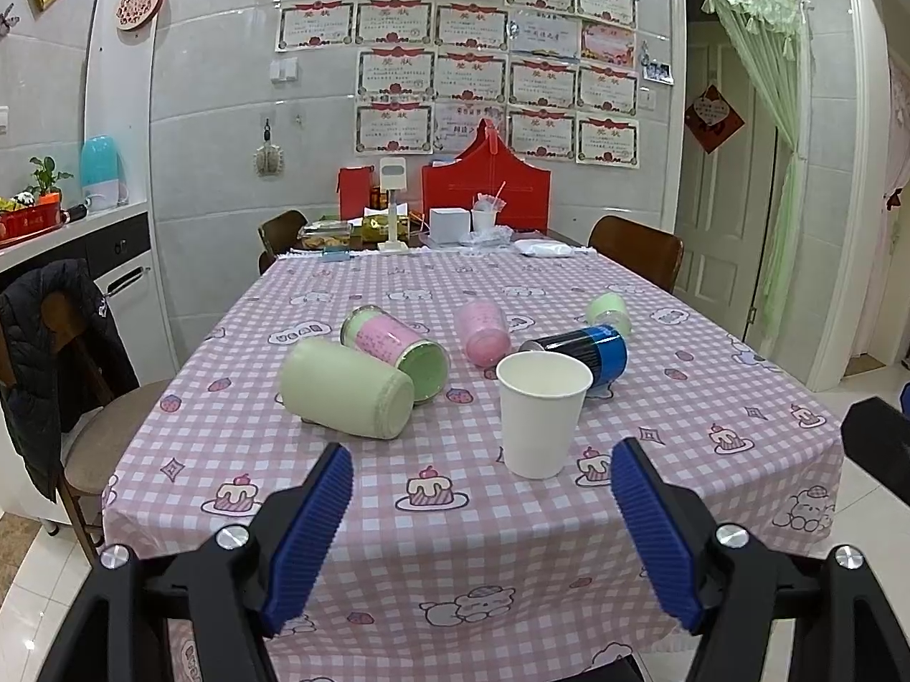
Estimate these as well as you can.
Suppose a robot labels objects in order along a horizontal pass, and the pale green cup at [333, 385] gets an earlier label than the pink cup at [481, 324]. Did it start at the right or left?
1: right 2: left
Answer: 2
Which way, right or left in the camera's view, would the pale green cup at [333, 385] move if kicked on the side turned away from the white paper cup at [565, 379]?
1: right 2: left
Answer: 1
